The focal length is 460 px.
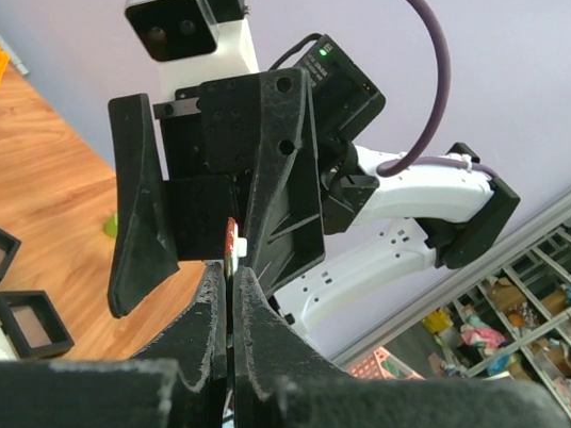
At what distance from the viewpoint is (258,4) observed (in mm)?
756

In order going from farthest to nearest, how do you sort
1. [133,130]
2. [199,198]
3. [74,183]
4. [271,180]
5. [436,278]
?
[436,278] > [74,183] > [199,198] > [133,130] > [271,180]

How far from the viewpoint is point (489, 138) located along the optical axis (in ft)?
2.617

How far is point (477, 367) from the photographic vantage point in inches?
193.87

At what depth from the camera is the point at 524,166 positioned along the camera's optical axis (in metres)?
0.808

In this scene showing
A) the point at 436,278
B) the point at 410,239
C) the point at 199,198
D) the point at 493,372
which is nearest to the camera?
the point at 199,198

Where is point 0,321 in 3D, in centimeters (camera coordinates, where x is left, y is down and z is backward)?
(25.9, 9.8, -39.0)

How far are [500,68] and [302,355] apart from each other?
801 millimetres

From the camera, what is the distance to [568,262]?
519.2cm

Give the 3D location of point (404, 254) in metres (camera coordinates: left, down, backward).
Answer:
(-0.137, 0.048, -0.556)

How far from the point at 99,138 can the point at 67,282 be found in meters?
0.407

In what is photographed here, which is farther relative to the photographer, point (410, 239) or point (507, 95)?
point (507, 95)

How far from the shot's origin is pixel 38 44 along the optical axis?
0.800 m

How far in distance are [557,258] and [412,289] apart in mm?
5178

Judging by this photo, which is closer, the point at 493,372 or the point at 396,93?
the point at 396,93

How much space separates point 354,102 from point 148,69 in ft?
1.966

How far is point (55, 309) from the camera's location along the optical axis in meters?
0.457

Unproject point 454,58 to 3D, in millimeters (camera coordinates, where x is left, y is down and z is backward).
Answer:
(-265, -248, -765)

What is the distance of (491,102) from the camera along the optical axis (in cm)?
78.1

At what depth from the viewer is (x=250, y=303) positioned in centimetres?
11.0

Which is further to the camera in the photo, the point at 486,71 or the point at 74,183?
the point at 486,71

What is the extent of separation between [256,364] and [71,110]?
882mm

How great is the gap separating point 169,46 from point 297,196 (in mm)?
107
